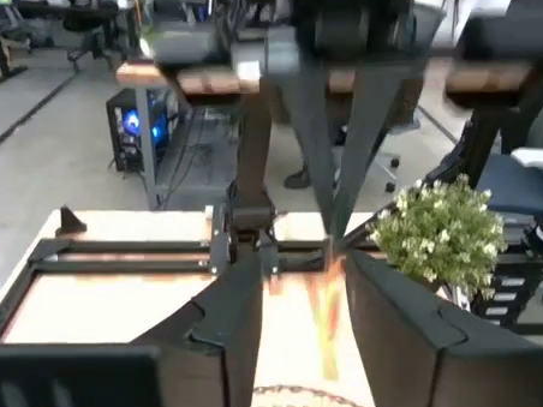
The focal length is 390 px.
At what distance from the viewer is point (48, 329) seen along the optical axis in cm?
59.6

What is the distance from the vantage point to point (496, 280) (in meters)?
0.776

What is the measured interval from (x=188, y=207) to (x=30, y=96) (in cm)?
271.5

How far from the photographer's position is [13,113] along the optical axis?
344.9 centimetres

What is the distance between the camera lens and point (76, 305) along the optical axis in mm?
640

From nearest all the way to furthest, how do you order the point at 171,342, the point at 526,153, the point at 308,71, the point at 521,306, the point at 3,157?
the point at 171,342, the point at 308,71, the point at 521,306, the point at 526,153, the point at 3,157

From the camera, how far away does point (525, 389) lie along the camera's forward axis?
0.137 feet

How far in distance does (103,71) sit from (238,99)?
5047mm

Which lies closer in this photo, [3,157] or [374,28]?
[374,28]

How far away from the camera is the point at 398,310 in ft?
0.235

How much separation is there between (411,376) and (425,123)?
399.3cm

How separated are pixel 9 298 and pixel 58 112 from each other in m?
3.408

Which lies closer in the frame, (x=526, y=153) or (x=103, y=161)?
(x=526, y=153)

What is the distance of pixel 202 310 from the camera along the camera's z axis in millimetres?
71

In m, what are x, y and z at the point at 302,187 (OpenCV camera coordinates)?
(0.208, -0.107, 2.652)

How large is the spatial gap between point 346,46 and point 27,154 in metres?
3.243

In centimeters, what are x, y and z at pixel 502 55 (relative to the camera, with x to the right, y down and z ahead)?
(10.0, -6.4, 16.7)

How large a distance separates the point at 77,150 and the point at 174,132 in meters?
0.793

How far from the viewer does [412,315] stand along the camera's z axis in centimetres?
6.9

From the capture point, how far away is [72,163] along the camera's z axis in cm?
275.5

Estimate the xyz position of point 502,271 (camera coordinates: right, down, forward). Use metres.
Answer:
(0.460, 0.136, 0.768)

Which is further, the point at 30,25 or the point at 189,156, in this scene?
the point at 30,25

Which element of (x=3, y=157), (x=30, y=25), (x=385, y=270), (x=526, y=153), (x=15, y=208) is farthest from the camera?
(x=30, y=25)
